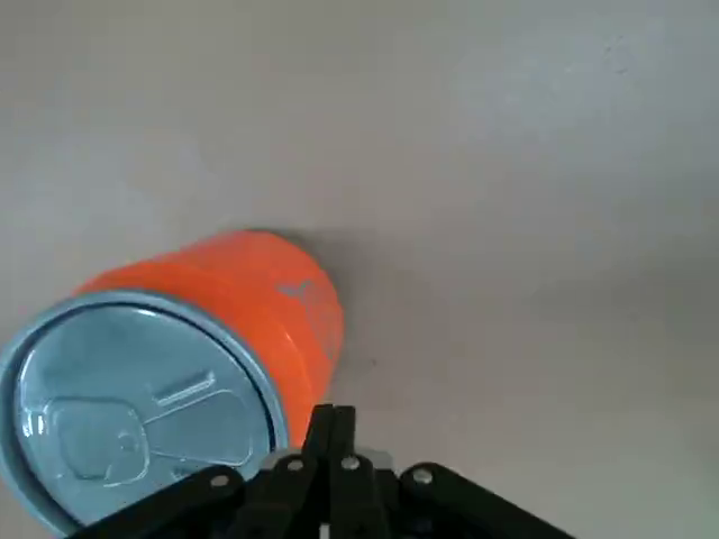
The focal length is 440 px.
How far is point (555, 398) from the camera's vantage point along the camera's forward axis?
42.5 centimetres

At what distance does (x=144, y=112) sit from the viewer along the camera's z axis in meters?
0.40

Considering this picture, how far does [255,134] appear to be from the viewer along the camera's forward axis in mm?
395

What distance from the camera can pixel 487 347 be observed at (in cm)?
41.9

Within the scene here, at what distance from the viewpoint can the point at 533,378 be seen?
0.42 metres

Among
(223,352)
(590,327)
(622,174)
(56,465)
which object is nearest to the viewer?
(223,352)

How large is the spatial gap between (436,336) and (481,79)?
23.6cm

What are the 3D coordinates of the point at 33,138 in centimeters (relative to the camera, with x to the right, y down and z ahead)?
(-31.2, -12.7, 41.1)

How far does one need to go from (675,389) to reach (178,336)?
44.9cm

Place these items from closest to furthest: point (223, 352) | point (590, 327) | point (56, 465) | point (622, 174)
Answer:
point (223, 352)
point (56, 465)
point (622, 174)
point (590, 327)

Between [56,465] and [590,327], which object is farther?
[590,327]

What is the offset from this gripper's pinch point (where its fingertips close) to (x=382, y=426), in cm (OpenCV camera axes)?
(3.0, 10.3, 28.7)

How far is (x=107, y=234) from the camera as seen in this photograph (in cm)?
42.4

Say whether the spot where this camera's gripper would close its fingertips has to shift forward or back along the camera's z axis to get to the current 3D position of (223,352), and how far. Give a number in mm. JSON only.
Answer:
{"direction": "forward", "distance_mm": 60}

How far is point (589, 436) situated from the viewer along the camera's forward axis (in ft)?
1.41

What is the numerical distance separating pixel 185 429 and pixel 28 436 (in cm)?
9.1

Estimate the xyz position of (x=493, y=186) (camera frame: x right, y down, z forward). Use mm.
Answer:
(119, -76, 390)

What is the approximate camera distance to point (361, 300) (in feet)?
1.37

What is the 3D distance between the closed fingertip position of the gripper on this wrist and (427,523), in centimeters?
6.1

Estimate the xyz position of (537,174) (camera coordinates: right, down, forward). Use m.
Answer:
(0.157, -0.086, 0.385)

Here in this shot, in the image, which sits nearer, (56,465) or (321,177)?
(56,465)

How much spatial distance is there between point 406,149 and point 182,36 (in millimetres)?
223

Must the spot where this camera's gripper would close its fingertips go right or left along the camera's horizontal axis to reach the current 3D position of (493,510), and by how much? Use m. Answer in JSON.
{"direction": "right", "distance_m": 0.036}

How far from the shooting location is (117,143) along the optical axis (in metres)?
0.41

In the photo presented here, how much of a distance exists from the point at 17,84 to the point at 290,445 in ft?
1.40

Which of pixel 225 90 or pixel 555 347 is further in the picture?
pixel 555 347

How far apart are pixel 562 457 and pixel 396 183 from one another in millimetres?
321
